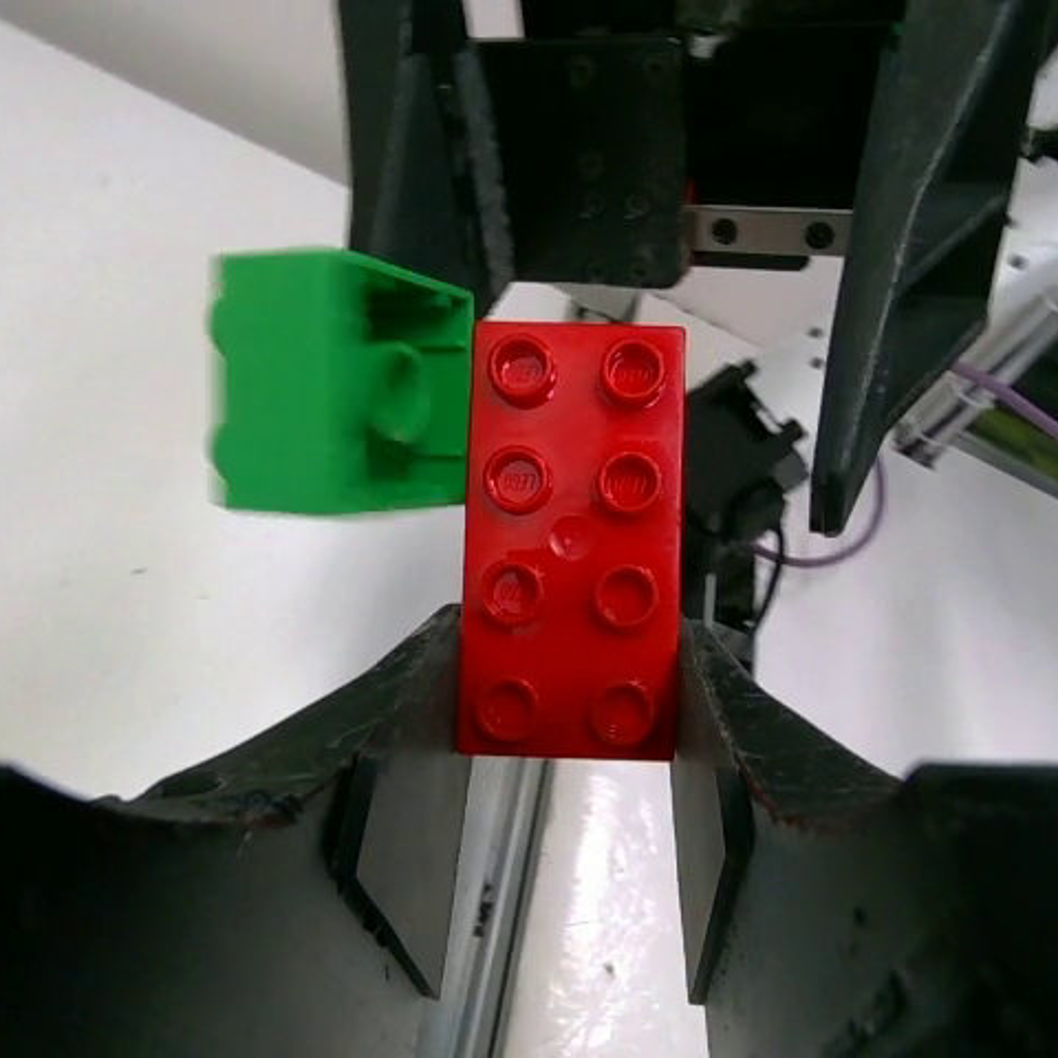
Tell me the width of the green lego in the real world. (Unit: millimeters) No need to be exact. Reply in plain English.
About 35 millimeters, judging by the image.

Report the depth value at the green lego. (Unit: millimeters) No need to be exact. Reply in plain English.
108 millimeters from the camera.

